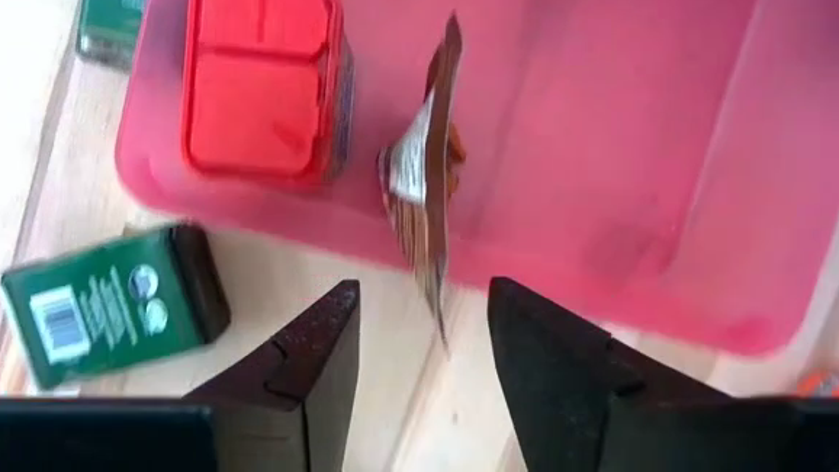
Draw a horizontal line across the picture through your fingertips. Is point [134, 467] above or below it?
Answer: below
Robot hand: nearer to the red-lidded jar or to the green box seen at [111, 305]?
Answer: the red-lidded jar
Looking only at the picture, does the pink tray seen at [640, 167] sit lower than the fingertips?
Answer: no
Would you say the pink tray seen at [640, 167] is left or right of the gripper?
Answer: right
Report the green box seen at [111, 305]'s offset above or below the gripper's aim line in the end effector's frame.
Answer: down: 0.052 m
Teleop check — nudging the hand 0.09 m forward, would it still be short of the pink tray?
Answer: yes
